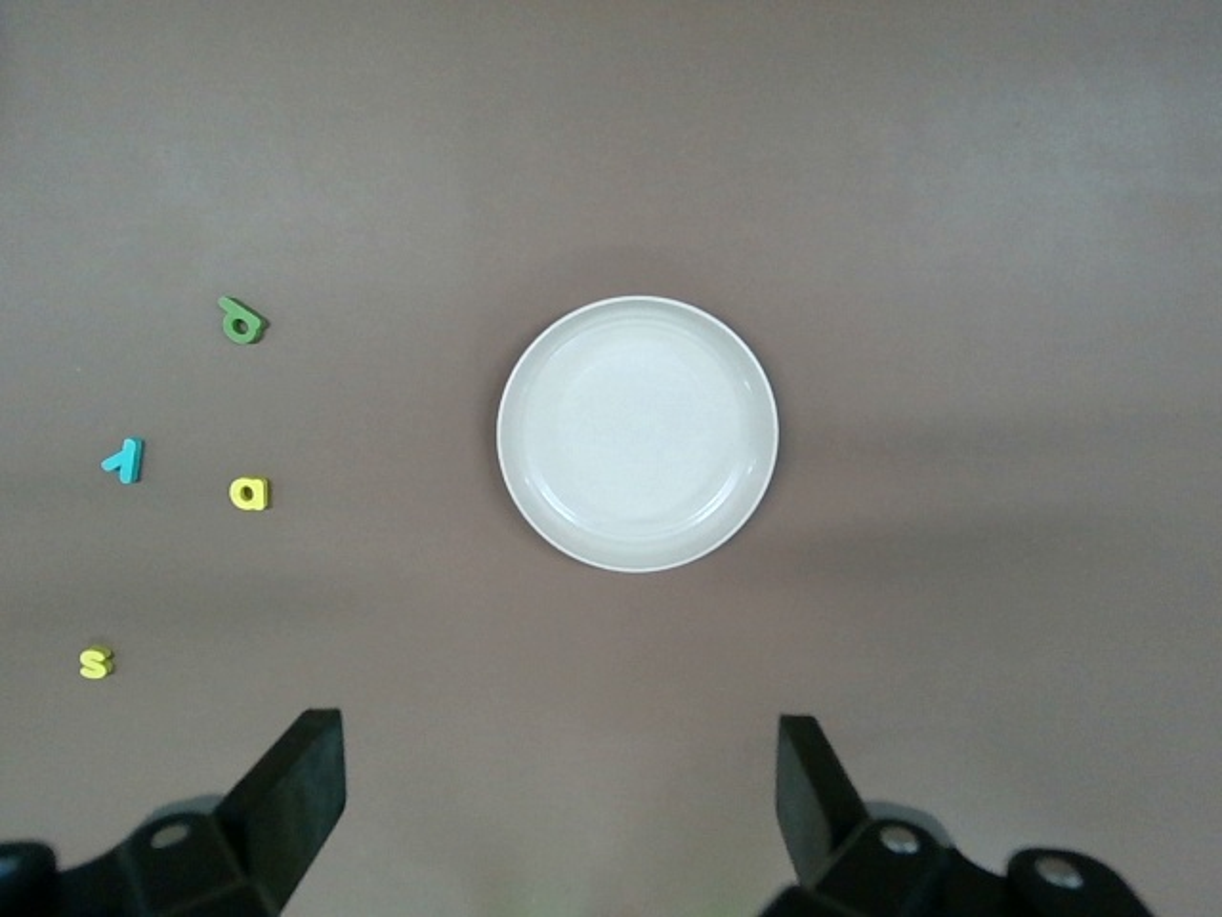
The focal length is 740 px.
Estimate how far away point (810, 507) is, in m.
0.560
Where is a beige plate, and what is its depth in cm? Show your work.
Location: (640, 432)
Edges: (497, 434), (778, 434)
Size in the image = 778 - 497 = 281 px
Real size ≈ 19.9 cm
Depth = focal length × real size / size in the image = 740 × 19.9 / 281 = 52.4 cm
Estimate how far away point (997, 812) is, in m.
0.620
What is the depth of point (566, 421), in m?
0.540
